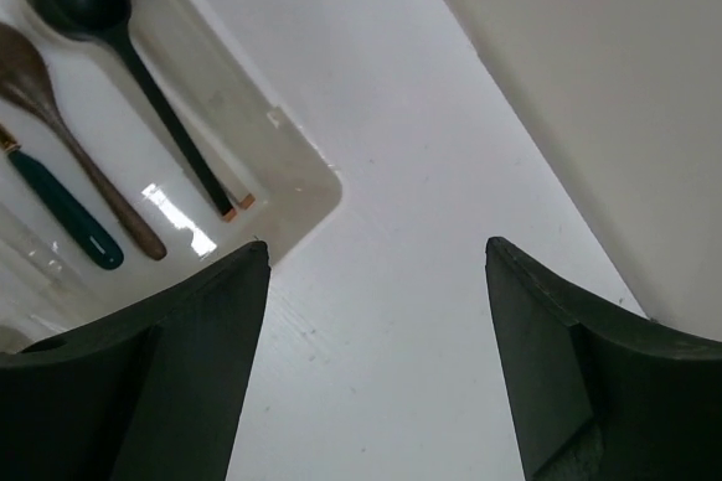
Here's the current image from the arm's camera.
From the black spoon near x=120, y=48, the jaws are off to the right as seen in the photo.
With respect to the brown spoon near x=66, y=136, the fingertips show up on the right side of the frame.
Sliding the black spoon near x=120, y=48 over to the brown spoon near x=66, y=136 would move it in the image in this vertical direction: down.
